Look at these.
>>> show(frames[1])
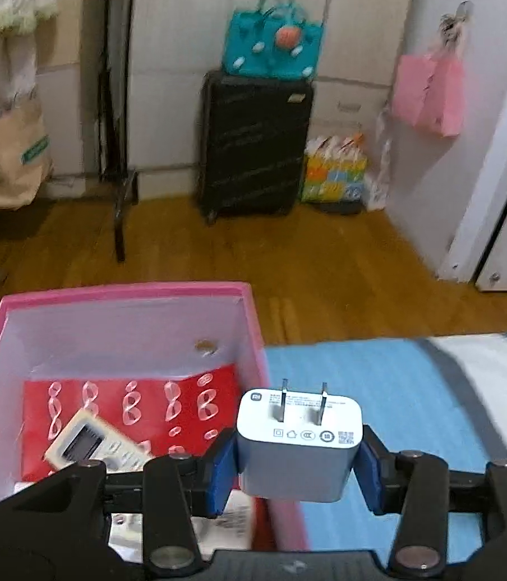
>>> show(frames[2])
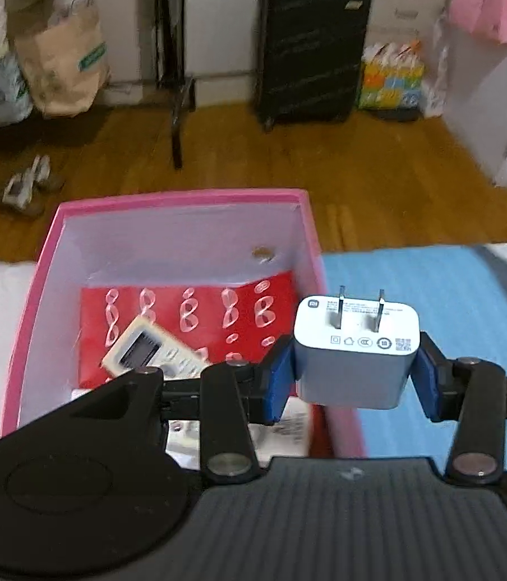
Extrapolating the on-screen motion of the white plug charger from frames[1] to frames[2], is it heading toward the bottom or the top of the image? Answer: the top
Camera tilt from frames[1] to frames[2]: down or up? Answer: down
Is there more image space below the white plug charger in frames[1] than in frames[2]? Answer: no
